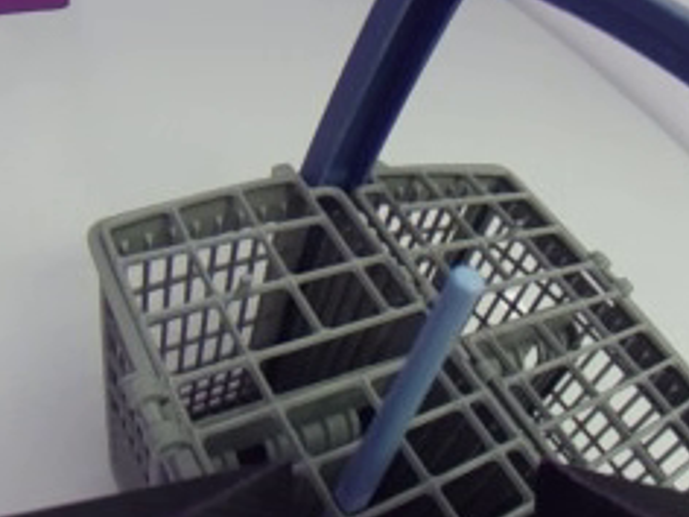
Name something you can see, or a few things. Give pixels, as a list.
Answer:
- slim blue utensil handle [404,395]

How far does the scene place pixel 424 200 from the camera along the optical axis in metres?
0.21

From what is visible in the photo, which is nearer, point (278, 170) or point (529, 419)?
point (529, 419)

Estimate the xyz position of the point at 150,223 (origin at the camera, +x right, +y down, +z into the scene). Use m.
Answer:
(-0.050, -0.009, 0.167)

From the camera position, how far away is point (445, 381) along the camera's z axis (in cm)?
15.2

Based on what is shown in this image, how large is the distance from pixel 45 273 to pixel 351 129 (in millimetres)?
192

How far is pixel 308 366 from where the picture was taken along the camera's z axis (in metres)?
0.15

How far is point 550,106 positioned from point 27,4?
47.3 centimetres

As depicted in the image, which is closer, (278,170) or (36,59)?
(278,170)

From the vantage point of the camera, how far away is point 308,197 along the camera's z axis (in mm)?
183

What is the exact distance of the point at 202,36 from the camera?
50.2cm

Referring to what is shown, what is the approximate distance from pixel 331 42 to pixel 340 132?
407mm

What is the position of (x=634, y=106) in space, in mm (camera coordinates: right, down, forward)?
(323, -177, 686)

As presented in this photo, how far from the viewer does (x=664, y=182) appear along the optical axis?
55.2cm

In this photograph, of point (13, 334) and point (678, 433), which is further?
point (13, 334)

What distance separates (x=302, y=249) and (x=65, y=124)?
0.27 meters

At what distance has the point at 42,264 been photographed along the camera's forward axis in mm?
298

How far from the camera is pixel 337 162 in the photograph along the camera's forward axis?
183 millimetres
